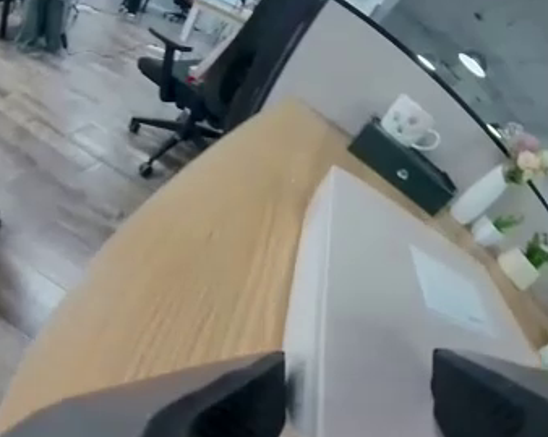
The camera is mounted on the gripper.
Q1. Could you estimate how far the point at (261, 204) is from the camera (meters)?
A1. approx. 0.243 m

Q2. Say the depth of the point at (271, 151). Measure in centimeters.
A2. approx. 32.8 cm

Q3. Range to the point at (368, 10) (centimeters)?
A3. approx. 351.1 cm

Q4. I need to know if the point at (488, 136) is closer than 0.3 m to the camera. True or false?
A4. false

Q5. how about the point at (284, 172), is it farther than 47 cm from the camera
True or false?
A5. false

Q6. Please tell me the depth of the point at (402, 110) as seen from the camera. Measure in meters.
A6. approx. 0.427 m

